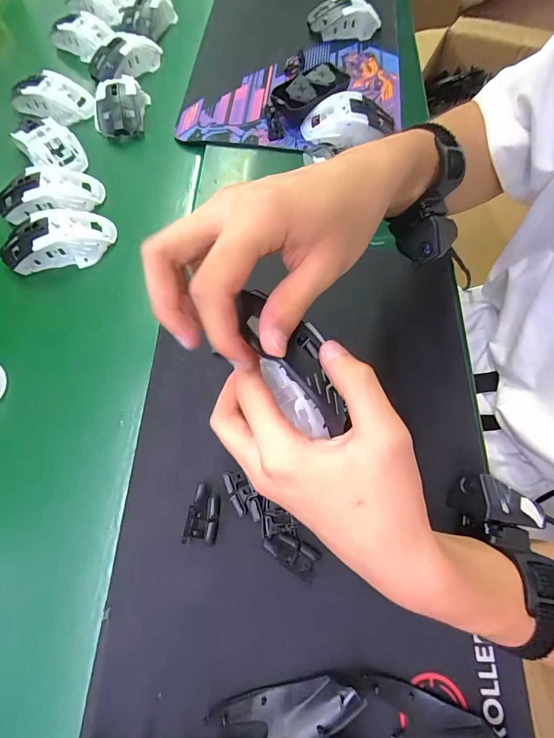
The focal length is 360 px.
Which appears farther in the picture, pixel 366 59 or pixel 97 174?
pixel 366 59

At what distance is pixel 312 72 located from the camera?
1.540 ft

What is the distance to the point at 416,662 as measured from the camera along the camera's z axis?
258 millimetres

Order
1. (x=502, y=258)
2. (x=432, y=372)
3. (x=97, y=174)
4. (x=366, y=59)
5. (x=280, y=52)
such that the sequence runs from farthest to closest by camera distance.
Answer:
(x=280, y=52), (x=366, y=59), (x=97, y=174), (x=502, y=258), (x=432, y=372)

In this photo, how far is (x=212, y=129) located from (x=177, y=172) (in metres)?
0.076

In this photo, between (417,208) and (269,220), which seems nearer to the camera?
(269,220)

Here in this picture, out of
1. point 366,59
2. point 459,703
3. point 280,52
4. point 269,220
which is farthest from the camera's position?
point 280,52

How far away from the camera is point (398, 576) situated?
0.182 m

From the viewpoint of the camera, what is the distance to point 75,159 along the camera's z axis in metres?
0.440

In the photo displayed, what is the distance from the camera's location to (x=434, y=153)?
0.256 meters

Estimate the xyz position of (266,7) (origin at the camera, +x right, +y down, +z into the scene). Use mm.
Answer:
(-20, -707, 694)

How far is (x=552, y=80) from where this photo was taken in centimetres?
25.4

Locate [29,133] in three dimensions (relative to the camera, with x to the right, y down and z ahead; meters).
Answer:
(-0.296, -0.282, 0.425)

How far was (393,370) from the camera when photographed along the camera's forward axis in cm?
35.0

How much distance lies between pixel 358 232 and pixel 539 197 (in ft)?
0.750

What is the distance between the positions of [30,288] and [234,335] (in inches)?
12.83

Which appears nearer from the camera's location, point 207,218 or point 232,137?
point 207,218

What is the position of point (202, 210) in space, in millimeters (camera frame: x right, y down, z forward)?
(-39, -82, 184)

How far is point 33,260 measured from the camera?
0.378 m

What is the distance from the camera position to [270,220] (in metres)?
0.165

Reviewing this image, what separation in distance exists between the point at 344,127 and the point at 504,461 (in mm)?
434

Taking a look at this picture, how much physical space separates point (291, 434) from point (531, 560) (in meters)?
0.181

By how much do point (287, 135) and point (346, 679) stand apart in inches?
22.24
